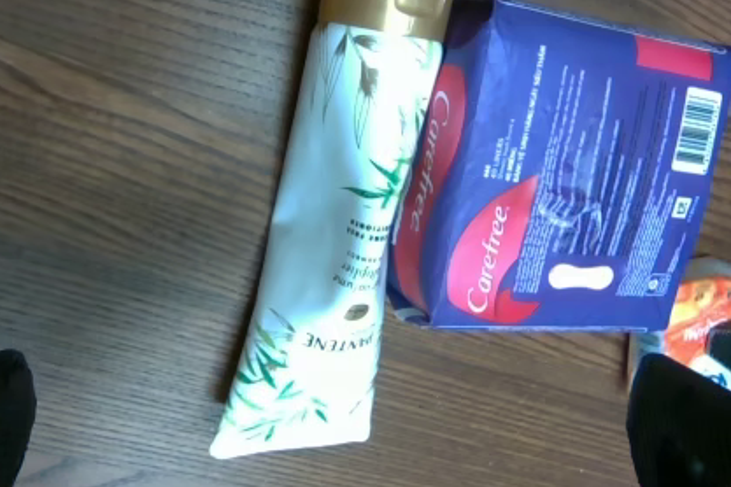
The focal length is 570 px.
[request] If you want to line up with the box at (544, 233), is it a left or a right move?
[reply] Right.
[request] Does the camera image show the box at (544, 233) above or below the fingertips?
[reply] Above.
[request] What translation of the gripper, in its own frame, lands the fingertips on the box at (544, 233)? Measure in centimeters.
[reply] Right by 8.2 centimeters, down by 3.7 centimeters and forward by 11.0 centimeters.
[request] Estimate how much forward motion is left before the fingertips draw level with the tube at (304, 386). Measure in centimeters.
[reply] Approx. 9.8 centimeters.
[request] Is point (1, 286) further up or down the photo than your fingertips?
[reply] Up.
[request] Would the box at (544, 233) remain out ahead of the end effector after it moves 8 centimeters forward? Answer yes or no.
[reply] Yes.
